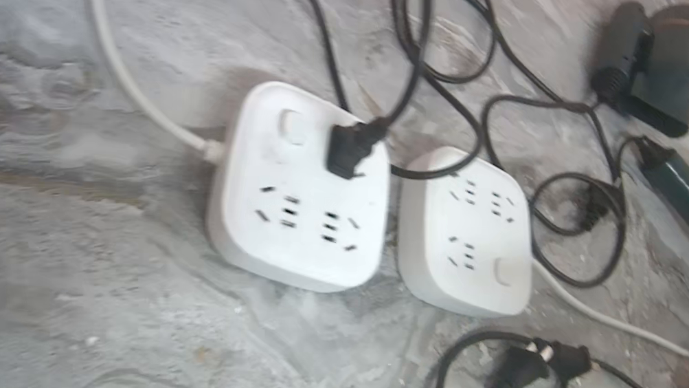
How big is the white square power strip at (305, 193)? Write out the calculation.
True span ≈ 9.9 cm
Opposite edges: (277, 280), (335, 105)
Apparent span = √((335 − 277)² + (280 − 105)²) = 184 px
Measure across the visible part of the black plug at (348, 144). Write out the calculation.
True span ≈ 3.2 cm
Opposite edges: (328, 171), (366, 122)
Apparent span = √((366 − 328)² + (171 − 122)²) = 62 px
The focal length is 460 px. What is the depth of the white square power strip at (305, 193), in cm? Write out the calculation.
Distance from the camera = focal length × true span ÷ apparent span = 460 × 9.9 ÷ 184 = 24.8 cm
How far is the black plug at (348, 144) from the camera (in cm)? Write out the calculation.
Distance from the camera = focal length × true span ÷ apparent span = 460 × 3.2 ÷ 62 = 23.7 cm
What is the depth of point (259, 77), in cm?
28.3
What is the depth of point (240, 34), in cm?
28.3
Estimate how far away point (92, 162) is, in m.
0.224
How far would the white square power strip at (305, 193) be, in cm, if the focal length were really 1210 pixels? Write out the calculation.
Distance from the camera = focal length × true span ÷ apparent span = 1210 × 9.9 ÷ 184 = 65.1 cm
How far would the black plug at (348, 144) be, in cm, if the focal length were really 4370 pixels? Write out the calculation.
Distance from the camera = focal length × true span ÷ apparent span = 4370 × 3.2 ÷ 62 = 225.5 cm
